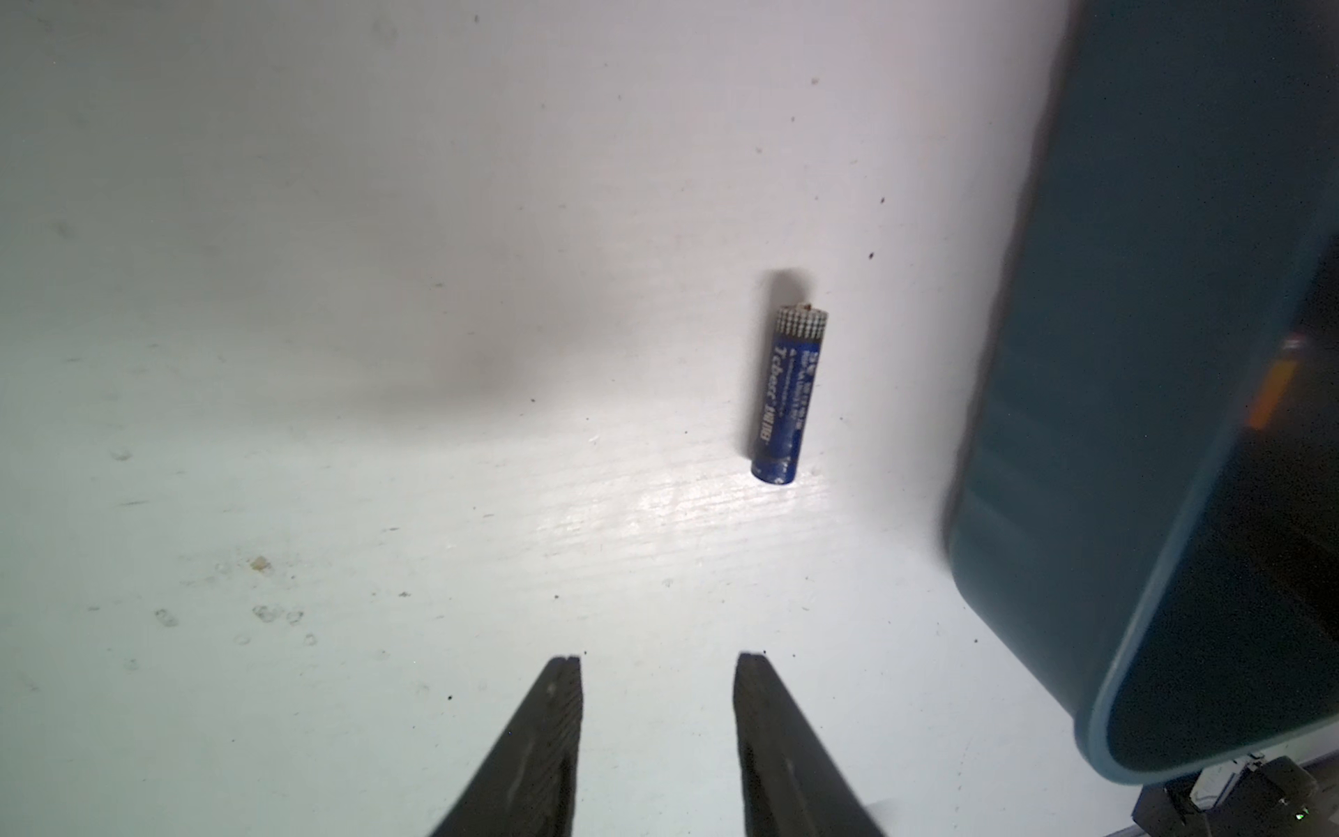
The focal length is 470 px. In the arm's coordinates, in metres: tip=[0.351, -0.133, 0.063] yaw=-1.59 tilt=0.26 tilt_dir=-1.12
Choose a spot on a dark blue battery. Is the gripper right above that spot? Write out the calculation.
Dark blue battery: pixel (789, 396)
Going straight down, the gripper lands at: (624, 526)
Offset right in the image ≈ 0.044 m
Offset up in the image ≈ 0.040 m
Image right, in the arm's axes = (cos(yaw), sin(yaw)) = (cos(-1.59), sin(-1.59)) = (-0.019, -1.000)
Image up, in the arm's axes = (-sin(yaw), cos(yaw)) = (1.000, -0.019)
Move = offset right × image right + offset up × image up = 0.044 × (-0.019, -1.000) + 0.040 × (1.000, -0.019) = (0.039, -0.045) m
Goal = tip + move = (0.351, -0.133) + (0.039, -0.045) = (0.390, -0.178) m
Length of the move = √(0.039² + (-0.045)²) = 0.060 m
Lined up (within 0.02 m)? 0.060 ≥ 0.02, so no
